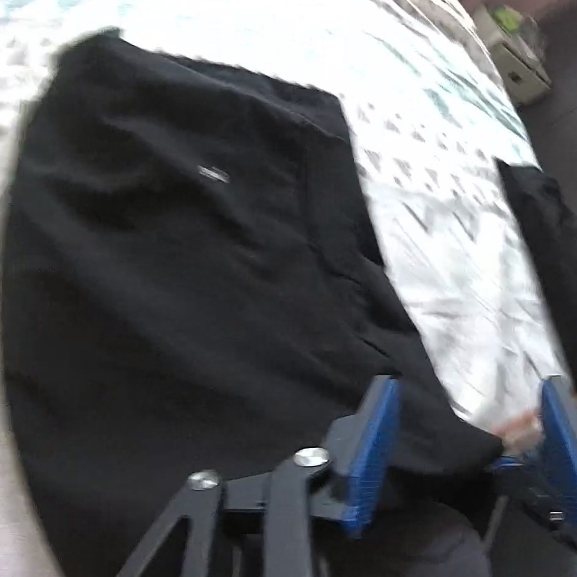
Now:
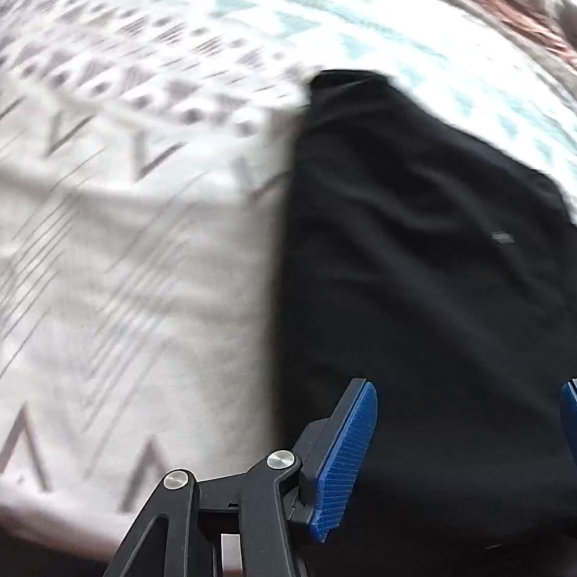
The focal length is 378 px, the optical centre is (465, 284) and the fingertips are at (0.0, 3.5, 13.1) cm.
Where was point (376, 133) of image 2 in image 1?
[78, 95]
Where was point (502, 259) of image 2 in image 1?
[208, 199]
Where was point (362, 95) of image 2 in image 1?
[82, 56]
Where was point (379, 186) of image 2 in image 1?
[71, 155]
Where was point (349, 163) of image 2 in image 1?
[48, 138]
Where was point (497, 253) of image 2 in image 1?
[202, 194]
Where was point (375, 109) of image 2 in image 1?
[89, 67]
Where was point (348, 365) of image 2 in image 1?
[25, 366]
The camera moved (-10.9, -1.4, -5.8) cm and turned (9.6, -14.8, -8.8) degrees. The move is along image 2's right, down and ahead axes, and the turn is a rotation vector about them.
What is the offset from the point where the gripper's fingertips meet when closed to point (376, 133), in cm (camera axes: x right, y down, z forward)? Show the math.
Same point in image 1: (78, 95)
Lens distortion: too large to triangulate
Depth ≈ 24.0 cm
Right of the camera ≈ -6.1 cm
Down from the camera ≈ -10.4 cm
Offset = (right, down, depth) - fingertips = (-6.1, -10.4, 24.0) - (0.0, 3.5, 13.1) = (-6.1, -13.9, 10.9) cm
Between the fingers? no
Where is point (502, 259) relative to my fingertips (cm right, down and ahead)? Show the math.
Same point in image 1: (208, 199)
Lens distortion: too large to triangulate
Depth ≈ 25.7 cm
Right of the camera = (x - centre x) × depth / focal length = (502 - 465) × 25.7 / 378 = 2.5 cm
Down from the camera = (y - centre y) × depth / focal length = (259 - 284) × 25.7 / 378 = -1.7 cm
Offset = (right, down, depth) - fingertips = (2.5, -1.7, 25.7) - (0.0, 3.5, 13.1) = (2.5, -5.2, 12.6) cm
Between the fingers? no
